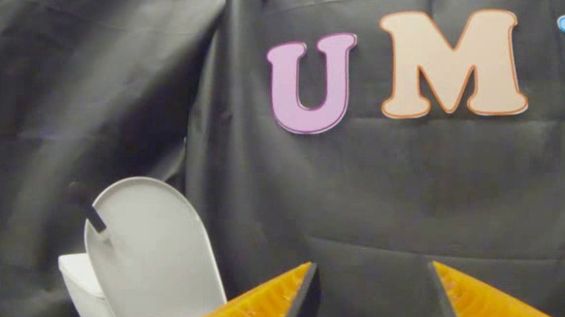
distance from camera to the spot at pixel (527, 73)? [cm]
Approximately 51.8 cm
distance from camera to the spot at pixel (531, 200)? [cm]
Approximately 51.6 cm
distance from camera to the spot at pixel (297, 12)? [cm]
Approximately 88.1 cm
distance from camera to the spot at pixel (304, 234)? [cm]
Approximately 83.5 cm
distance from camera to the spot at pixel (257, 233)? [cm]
Approximately 92.4 cm
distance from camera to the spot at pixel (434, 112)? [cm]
Approximately 64.7 cm
